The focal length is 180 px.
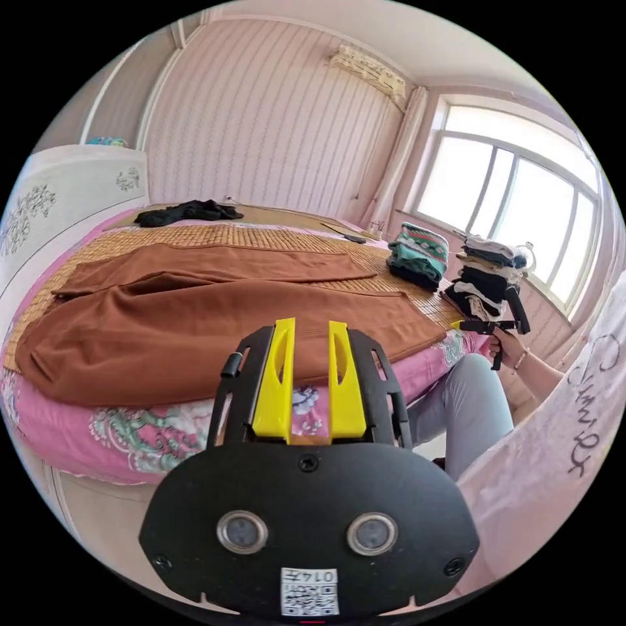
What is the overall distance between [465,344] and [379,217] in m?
1.795

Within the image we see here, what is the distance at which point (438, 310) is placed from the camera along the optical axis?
60.3cm

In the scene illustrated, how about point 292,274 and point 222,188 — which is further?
point 222,188

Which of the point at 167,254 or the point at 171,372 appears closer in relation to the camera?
the point at 171,372

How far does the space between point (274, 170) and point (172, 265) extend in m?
1.703

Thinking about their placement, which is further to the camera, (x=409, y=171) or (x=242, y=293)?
(x=409, y=171)

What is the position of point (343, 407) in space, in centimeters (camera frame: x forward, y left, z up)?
(6.9, -1.1, -3.6)

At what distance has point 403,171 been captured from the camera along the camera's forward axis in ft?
5.213

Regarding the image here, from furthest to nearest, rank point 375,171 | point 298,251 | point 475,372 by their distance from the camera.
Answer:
point 375,171 > point 298,251 > point 475,372

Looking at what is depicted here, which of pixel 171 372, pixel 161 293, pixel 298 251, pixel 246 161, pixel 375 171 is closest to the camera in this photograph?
pixel 171 372

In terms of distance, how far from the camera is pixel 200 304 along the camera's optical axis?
273 mm

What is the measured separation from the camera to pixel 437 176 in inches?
58.03

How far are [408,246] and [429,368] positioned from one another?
60.6cm

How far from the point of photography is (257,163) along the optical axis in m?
1.345

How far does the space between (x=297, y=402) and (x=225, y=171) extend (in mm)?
2026

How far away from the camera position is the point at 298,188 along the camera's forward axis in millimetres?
1630

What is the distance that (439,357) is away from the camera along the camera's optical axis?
1.303ft

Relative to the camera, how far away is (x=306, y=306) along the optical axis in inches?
14.57

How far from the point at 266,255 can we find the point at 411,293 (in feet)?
1.811

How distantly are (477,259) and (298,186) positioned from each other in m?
1.752

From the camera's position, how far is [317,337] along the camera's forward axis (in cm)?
31.0

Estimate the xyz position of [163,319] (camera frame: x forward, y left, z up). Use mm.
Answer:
(233, 246, -2)

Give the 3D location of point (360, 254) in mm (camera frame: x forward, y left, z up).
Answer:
(918, -225, 336)
